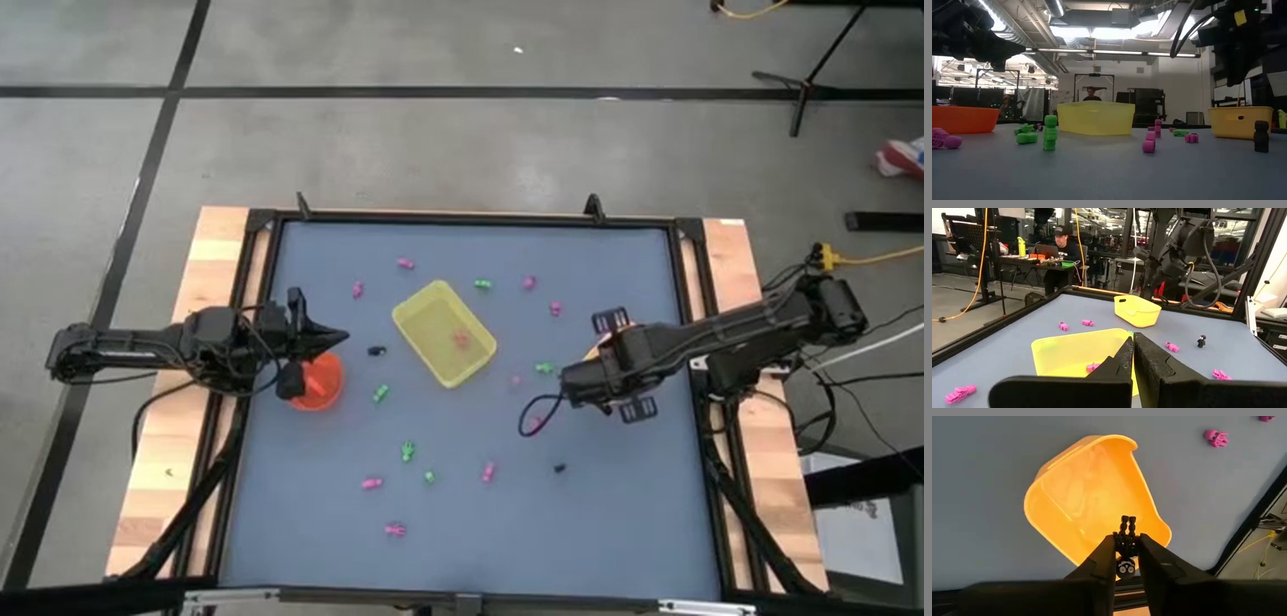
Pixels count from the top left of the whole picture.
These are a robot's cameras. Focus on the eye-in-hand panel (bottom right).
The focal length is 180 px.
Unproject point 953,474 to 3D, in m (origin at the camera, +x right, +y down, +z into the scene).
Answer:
(-0.137, -0.037, 0.158)

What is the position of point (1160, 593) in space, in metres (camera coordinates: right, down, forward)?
(0.021, 0.032, 0.073)

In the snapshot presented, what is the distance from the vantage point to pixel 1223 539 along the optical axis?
369mm

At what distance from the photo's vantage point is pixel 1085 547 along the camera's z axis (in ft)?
0.750

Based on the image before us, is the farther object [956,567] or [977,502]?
[956,567]

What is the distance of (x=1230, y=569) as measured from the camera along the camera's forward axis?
41.3 cm

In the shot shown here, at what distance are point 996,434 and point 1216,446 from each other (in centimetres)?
24.6

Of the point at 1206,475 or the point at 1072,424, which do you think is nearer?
the point at 1072,424

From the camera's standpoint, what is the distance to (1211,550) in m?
0.378

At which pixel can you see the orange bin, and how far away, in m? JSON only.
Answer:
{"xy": [1092, 499], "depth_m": 0.214}

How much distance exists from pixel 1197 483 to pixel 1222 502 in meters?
0.081

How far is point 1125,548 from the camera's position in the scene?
10.2cm

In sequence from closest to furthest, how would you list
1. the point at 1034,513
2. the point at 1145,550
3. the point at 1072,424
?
1. the point at 1145,550
2. the point at 1034,513
3. the point at 1072,424

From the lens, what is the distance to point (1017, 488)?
18.3 cm

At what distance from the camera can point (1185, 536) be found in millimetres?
321

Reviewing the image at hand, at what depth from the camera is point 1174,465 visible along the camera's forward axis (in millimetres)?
232

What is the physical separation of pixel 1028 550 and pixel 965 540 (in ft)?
0.214

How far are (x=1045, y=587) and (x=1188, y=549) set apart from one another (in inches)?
14.00

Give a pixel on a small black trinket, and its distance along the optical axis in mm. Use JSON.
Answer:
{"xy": [1126, 536], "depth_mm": 104}
